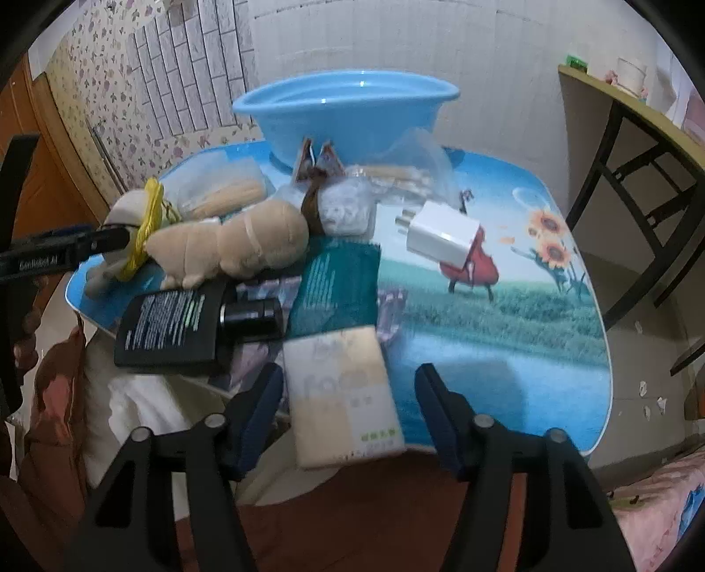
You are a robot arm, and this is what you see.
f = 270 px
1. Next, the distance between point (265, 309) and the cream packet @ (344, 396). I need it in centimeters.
approx. 6.4 cm
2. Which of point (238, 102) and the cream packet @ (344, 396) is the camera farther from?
point (238, 102)
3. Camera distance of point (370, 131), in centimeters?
approx. 20.2 cm
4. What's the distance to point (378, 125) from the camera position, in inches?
approx. 7.8 in
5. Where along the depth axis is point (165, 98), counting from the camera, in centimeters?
approx. 67.1 cm
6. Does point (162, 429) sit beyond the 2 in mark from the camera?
yes
